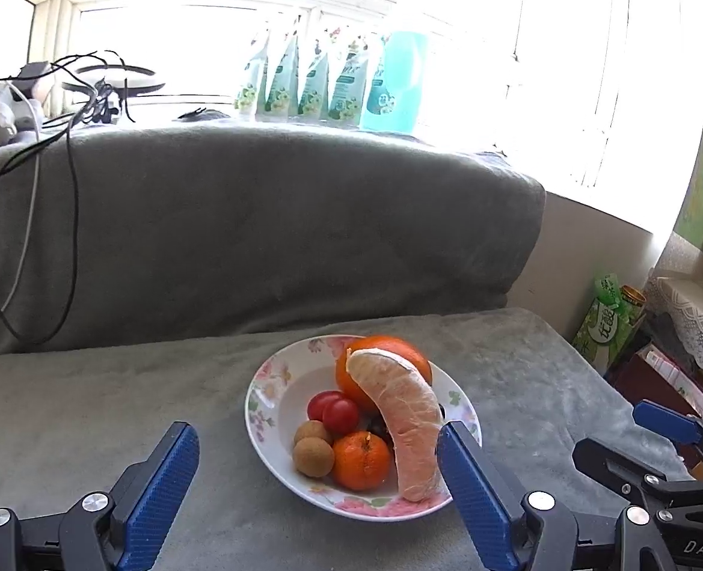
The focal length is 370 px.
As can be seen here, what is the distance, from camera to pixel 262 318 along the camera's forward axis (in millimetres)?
385

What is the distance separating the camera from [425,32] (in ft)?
1.976

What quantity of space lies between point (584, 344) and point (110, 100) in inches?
40.66

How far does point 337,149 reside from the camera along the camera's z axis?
332 millimetres

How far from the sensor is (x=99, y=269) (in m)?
0.277

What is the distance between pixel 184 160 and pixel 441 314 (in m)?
0.372

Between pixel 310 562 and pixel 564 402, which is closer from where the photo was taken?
pixel 310 562

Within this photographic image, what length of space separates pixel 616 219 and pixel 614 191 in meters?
1.496

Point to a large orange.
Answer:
[403,350]

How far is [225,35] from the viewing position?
0.833 m

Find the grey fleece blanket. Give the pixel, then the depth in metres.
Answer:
(55,439), 0.192 metres

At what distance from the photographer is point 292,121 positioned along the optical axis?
0.667 meters

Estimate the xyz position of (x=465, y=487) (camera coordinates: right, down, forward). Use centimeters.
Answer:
(3.1, 5.2, 8.4)

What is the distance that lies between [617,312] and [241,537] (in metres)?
0.824

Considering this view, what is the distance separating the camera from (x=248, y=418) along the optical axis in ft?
0.747

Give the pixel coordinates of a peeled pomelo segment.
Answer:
(407, 427)

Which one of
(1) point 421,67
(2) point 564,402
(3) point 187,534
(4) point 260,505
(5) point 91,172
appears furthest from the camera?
(1) point 421,67

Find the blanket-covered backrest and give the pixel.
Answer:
[205, 229]

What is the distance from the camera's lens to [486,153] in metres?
0.527

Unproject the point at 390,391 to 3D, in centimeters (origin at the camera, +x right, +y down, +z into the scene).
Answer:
(2.7, 7.0, 23.8)

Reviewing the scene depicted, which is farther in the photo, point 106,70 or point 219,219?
point 106,70
